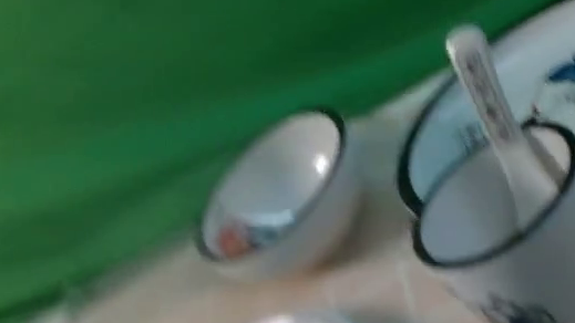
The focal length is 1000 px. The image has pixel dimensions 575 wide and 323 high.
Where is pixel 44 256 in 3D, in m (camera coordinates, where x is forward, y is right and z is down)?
(0.842, -0.190, 0.074)

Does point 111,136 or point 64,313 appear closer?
point 111,136

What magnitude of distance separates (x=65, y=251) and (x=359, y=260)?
33.5cm

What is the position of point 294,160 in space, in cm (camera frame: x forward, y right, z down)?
(63.6, 0.4, 0.0)

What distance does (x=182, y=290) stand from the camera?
72.0 centimetres

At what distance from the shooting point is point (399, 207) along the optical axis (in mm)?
596

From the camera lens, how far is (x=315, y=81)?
722 millimetres

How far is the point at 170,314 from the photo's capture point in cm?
70.4

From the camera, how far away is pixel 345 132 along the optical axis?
576 mm

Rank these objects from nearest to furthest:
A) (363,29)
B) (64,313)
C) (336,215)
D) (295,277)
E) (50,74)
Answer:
(336,215)
(295,277)
(363,29)
(50,74)
(64,313)

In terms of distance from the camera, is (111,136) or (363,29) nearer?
(363,29)

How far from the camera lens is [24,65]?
764 mm

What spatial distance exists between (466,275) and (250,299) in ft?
0.945

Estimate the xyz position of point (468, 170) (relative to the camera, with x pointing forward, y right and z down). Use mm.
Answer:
(418, 76, 4)

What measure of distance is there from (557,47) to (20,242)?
0.466 meters

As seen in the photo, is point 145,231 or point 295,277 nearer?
point 295,277

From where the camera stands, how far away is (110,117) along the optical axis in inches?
30.46

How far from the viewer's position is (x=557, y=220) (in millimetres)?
354

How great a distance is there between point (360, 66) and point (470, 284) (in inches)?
14.03

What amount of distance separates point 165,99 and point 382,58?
167 millimetres

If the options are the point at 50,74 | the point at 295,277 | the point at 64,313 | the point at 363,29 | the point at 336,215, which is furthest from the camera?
the point at 64,313

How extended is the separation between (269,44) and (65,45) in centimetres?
14.9

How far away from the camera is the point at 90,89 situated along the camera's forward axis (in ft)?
2.507
